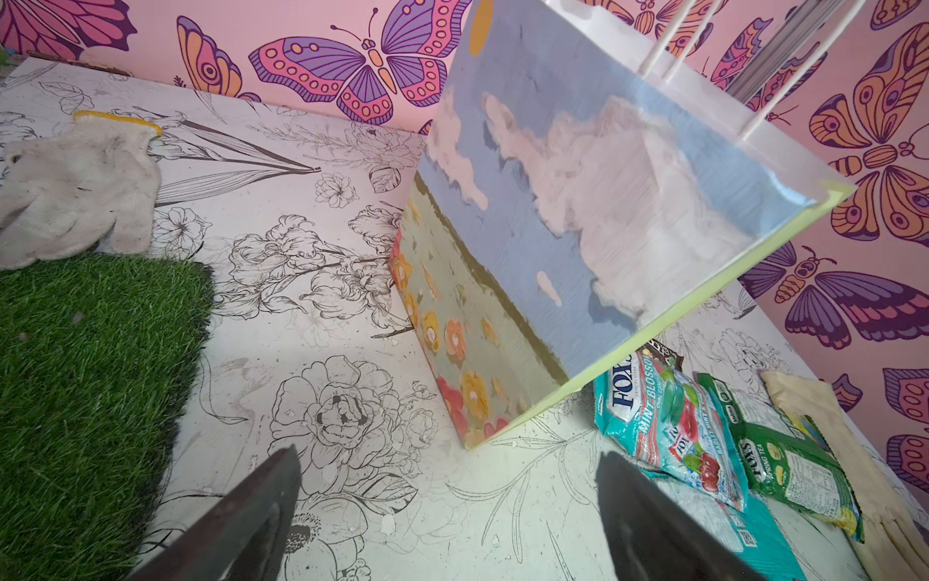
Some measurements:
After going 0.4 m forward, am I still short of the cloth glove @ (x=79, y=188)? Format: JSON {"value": false}
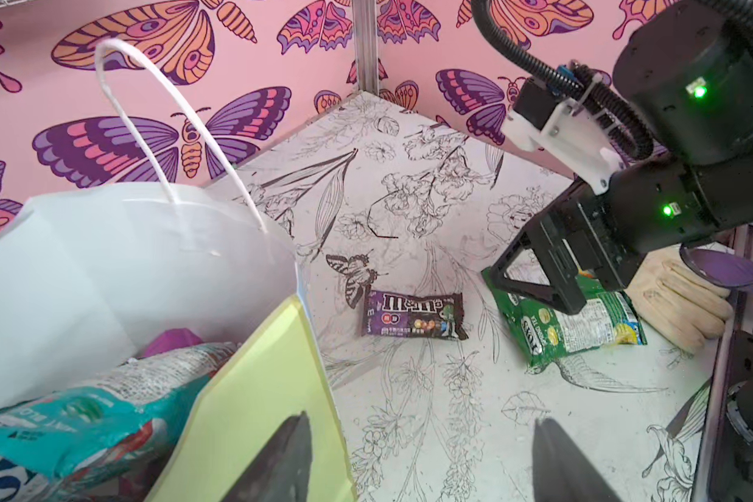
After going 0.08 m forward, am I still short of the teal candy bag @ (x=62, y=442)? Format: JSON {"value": false}
